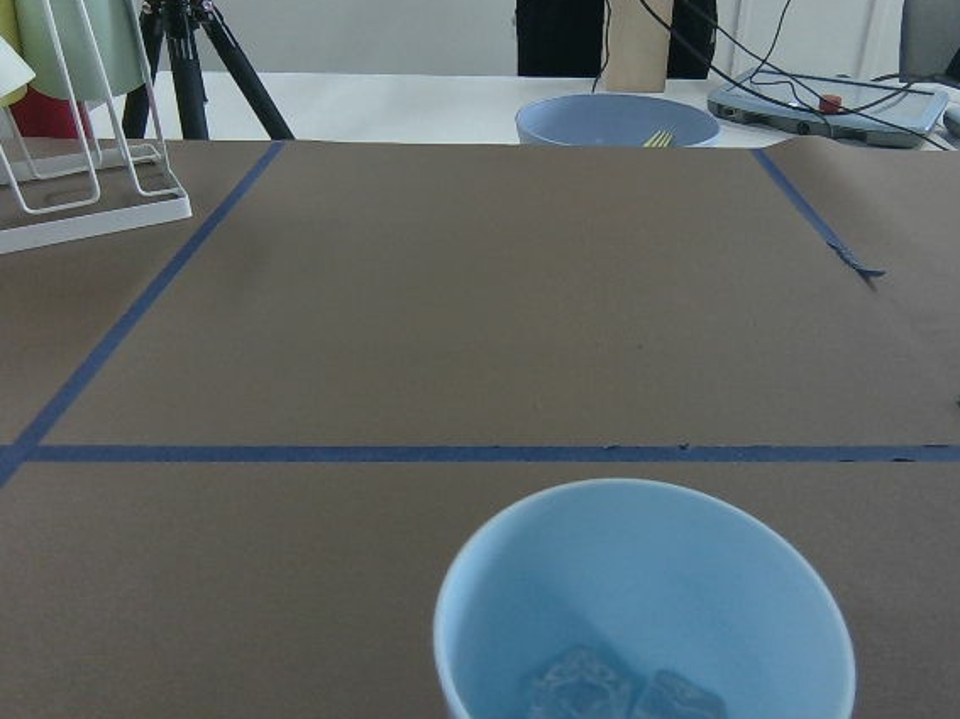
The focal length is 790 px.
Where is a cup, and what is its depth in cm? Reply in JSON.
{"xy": [642, 611], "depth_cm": 18.4}
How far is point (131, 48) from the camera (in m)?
0.506
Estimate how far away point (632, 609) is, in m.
0.185
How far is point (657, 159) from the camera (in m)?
0.639
